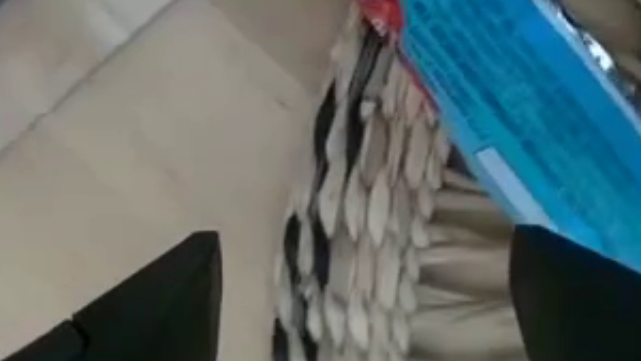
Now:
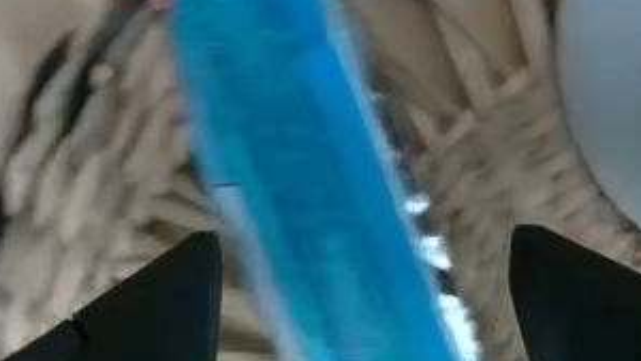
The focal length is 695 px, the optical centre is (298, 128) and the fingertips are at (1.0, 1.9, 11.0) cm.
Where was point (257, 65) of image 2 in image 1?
[485, 45]
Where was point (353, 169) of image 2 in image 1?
[586, 101]
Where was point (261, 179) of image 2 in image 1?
[512, 133]
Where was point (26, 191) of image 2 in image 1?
[337, 214]
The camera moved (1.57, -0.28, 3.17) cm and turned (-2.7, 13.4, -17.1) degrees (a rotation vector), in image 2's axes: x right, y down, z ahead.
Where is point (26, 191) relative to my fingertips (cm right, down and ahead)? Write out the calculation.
Match in image 1: (337, 214)
Lens distortion: small
Without the rotation = (337, 214) rotated by (2.7, -13.4, 17.1) degrees = (153, 166)
Shift in x = 153 − 26 = 127 px
Pixels from centre = 153 − 298 = -145 px
Depth = (focal length × move right − pixels from centre × move ahead) / shift = (695 × 1.57 − (-145) × 3.17) / 127 = (1091.15 − (-459.65)) / 127 = 1550.8 / 127 = 12.2 cm
Right of the camera = (x − centre x) × depth / focal length = (26 − 298) × 12.2 / 695 = -4.8 cm
Down from the camera = (y − centre y) × depth / focal length = (191 − 128) × 12.2 / 695 = 1.1 cm
From the fingertips = (right, down, depth) − fingertips = (-4.8, 1.1, 12.2) − (1.0, 1.9, 11.0) = (-5.8, -0.8, 1.2) cm
Would the fingertips close on that exact spot? no
